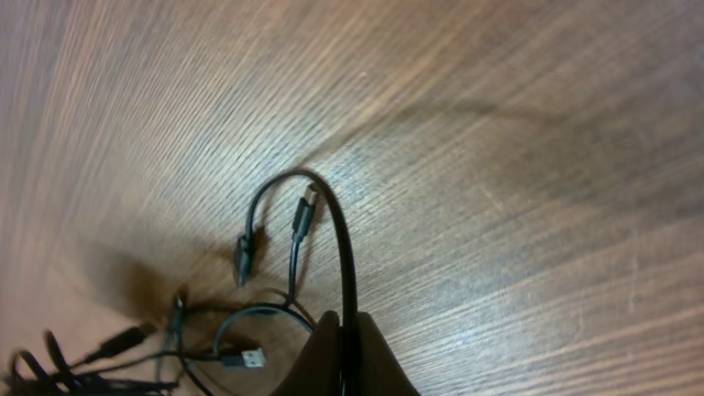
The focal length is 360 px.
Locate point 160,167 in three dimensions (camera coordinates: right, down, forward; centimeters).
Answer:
(-10.8, -1.7, 20.3)

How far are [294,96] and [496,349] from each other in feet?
0.471

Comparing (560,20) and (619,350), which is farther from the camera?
(619,350)

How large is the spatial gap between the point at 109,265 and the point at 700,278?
0.333 meters

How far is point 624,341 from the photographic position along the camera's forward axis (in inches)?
5.35

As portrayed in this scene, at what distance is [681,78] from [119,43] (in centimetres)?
23.0

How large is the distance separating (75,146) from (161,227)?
78 millimetres

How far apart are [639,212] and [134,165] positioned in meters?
0.245

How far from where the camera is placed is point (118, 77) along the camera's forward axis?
190mm

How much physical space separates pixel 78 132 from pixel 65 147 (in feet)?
0.076

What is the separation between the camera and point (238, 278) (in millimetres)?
212

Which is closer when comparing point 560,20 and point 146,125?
point 560,20

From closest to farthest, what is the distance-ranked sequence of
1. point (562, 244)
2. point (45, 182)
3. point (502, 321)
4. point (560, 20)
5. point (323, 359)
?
point (323, 359) < point (560, 20) < point (562, 244) < point (502, 321) < point (45, 182)

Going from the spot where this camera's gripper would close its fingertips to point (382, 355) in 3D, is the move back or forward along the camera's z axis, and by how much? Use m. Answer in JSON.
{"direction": "back", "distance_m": 0.027}

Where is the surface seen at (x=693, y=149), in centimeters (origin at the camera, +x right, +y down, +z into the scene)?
(10.4, -1.4, 10.6)

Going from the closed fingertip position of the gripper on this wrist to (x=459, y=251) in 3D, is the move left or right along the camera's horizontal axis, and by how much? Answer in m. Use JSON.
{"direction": "right", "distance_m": 0.047}

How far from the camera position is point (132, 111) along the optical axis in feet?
0.639

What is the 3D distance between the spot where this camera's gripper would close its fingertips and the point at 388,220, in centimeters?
6.9

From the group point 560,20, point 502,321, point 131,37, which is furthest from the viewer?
point 131,37

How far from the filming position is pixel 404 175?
0.479 ft

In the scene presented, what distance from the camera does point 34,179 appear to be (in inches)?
10.35

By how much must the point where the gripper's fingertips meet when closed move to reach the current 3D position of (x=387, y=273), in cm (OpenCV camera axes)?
(1.9, 0.1, 7.3)

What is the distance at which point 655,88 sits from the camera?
0.104m

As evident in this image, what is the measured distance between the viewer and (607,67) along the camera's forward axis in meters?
0.107

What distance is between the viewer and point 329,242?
6.85 inches

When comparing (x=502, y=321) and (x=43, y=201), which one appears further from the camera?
(x=43, y=201)

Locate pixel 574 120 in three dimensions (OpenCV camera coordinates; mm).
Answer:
(74, -25, 115)
